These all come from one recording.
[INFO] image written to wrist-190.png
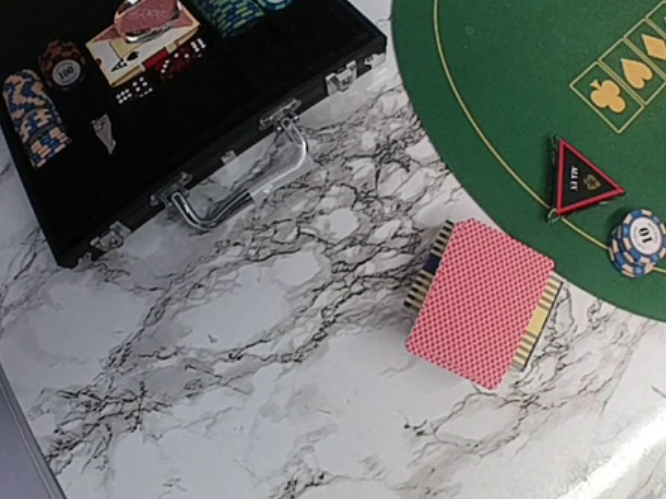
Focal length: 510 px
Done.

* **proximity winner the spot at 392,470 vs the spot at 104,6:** The spot at 392,470.
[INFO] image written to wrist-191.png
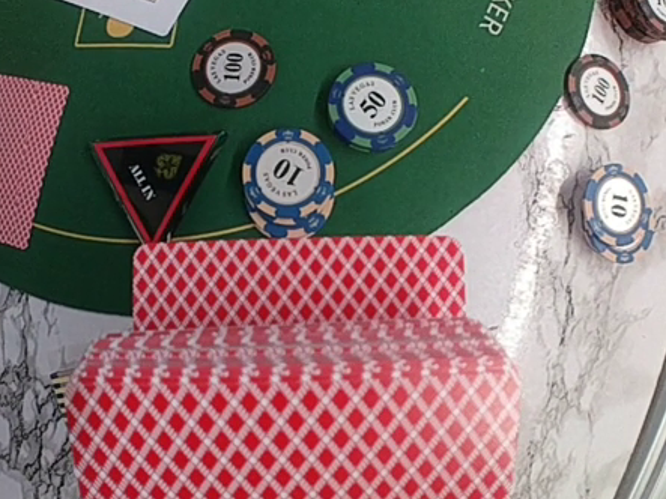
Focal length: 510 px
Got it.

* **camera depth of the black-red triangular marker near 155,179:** 22.1 centimetres.
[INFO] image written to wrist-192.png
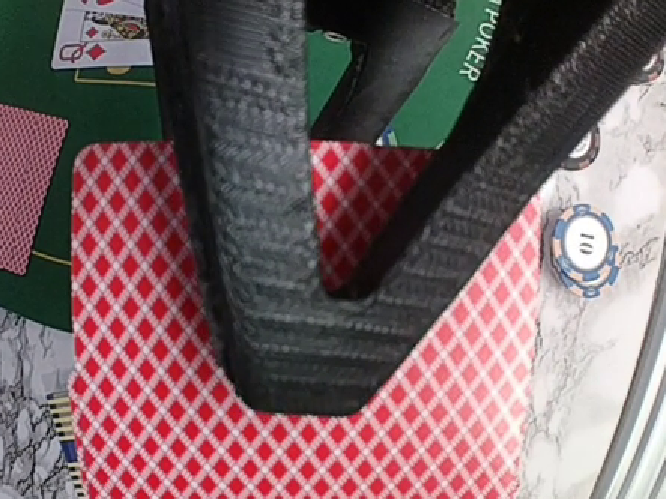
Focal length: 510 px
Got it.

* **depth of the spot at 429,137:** 25.1 centimetres.
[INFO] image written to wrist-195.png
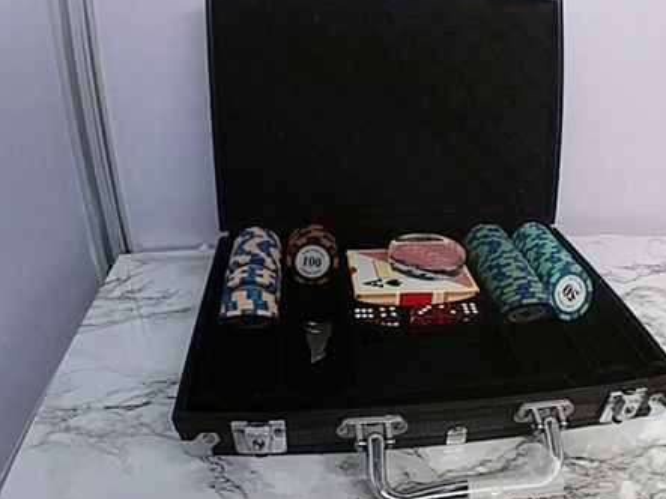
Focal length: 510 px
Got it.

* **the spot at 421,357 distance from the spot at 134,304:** 23.2 centimetres.
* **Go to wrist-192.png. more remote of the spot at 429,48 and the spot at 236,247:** The spot at 429,48.
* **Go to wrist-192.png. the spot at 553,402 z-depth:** 25.7 centimetres.
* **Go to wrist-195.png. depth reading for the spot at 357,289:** 35.3 centimetres.
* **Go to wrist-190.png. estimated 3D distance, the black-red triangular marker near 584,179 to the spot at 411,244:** 13.9 centimetres.
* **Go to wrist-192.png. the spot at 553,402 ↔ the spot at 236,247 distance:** 26.4 centimetres.
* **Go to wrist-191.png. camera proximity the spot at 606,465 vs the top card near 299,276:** The top card near 299,276.
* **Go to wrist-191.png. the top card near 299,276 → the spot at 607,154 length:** 21.4 centimetres.
